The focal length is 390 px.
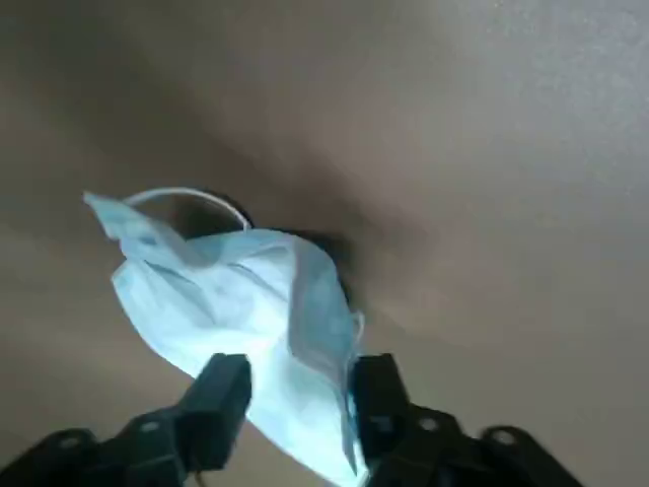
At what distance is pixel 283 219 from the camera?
0.569 ft

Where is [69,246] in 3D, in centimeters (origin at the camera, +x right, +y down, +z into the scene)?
(-13.2, -0.1, 19.9)

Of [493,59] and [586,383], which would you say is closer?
[493,59]

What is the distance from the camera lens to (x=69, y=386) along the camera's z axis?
273mm

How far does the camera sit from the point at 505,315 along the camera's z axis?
0.617ft

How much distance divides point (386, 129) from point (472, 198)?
0.146 feet

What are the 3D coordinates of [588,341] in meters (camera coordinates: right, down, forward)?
(0.128, 0.046, 0.191)

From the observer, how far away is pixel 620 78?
0.127 metres

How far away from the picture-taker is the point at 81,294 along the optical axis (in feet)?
0.716

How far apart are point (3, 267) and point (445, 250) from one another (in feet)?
0.766

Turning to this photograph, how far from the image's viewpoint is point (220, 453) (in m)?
0.107

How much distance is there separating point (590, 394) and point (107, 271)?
267mm

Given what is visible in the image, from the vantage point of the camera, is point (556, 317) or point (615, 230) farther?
point (556, 317)

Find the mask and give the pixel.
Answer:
[223, 288]

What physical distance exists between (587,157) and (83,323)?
26.8cm

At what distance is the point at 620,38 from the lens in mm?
121

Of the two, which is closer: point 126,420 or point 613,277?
point 613,277

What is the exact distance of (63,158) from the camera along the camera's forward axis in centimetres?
17.0
